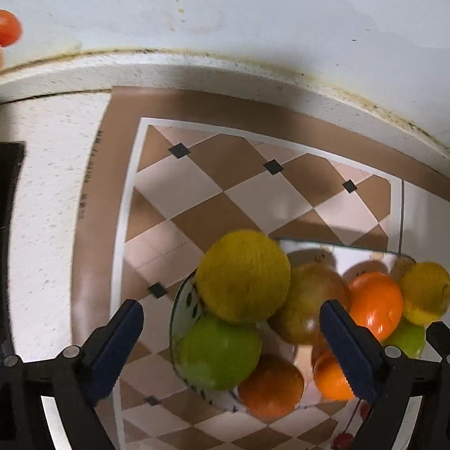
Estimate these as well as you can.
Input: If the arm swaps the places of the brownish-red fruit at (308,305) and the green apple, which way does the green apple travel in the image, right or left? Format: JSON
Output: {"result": "right"}
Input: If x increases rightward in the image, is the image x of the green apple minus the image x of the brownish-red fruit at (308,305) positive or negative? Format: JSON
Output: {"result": "negative"}
